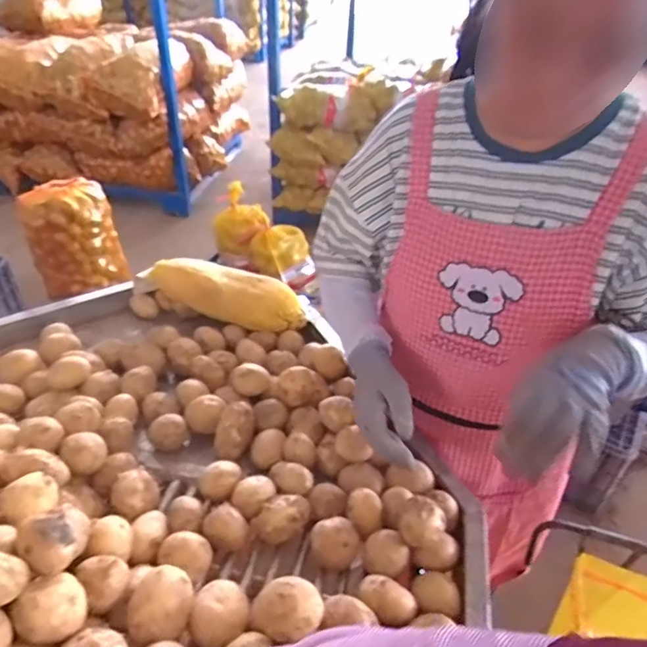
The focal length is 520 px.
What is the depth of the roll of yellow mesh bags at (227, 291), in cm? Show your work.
Endpoints: (149, 277), (305, 316)
Real size ~ 31.3 cm
Apparent size = sqrt((305 - 149)**2 + (316 - 277)**2) = 161 px
Depth = focal length * real size / apparent size = 520 * 31.3 / 161 = 101.1 cm
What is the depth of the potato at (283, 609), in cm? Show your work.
Endpoints: (250, 609), (324, 609)
Real size ~ 7.5 cm
Apparent size = 324 - 250 = 74 px
Depth = focal length * real size / apparent size = 520 * 7.5 / 74 = 52.7 cm
